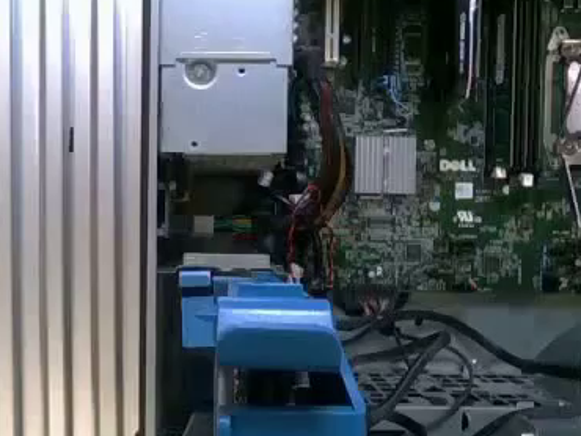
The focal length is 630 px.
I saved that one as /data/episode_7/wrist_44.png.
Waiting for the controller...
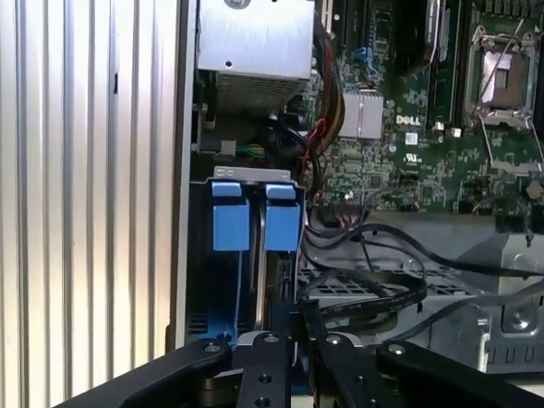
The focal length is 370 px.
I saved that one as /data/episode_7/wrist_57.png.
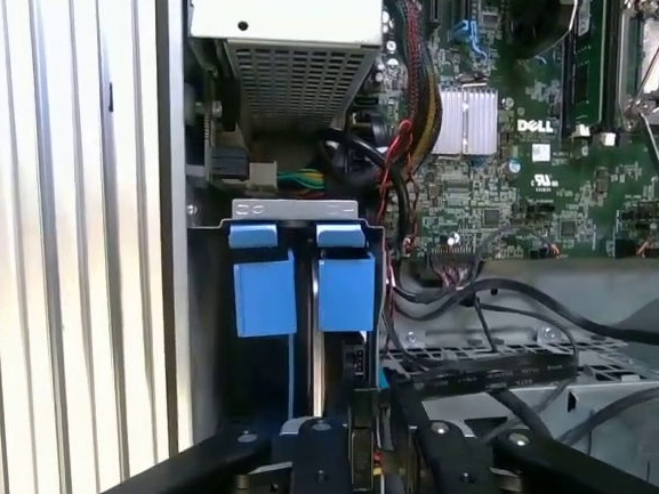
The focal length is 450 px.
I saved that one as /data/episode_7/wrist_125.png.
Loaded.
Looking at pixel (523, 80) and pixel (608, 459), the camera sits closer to pixel (608, 459).
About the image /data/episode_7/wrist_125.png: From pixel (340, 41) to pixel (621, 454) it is 9.1 inches.
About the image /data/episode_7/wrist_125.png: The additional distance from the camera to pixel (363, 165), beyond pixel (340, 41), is 3.9 inches.
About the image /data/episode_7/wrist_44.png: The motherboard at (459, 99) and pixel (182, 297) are 10.4 inches apart.
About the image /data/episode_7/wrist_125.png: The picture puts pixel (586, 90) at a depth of 11.7 inches.
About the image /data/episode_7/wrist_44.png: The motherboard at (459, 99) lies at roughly 18.5 inches from the camera.
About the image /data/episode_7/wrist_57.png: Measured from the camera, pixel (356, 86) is 14.0 inches away.
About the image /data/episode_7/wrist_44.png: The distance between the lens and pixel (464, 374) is 18.8 inches.
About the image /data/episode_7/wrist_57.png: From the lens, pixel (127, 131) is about 13.4 inches away.
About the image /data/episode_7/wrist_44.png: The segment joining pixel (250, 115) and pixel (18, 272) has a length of 9.8 inches.
